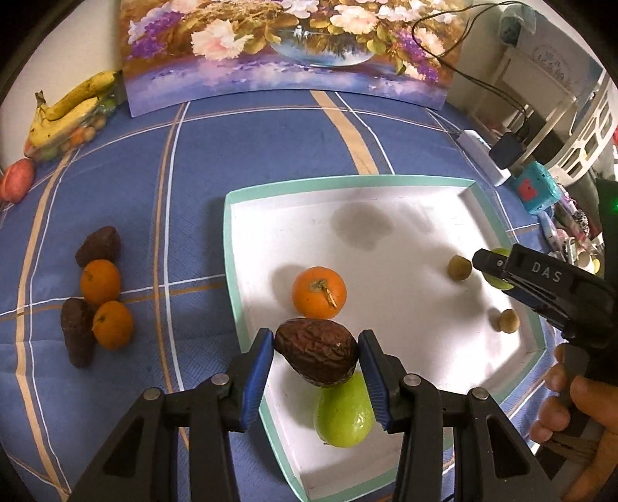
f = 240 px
Prompt: Who's closer to the camera, the dark brown wrinkled fruit at (320,349) or the tray at (391,234)?
Response: dark brown wrinkled fruit

Prompt: For this image, determine the depth of the green apple at (344,419). (Unit: cm) Digits only.
Response: 11.3

Prompt: The dark brown wrinkled fruit at (320,349) — how wide is it in reality? (Unit: cm) Digits only.
Response: 4.3

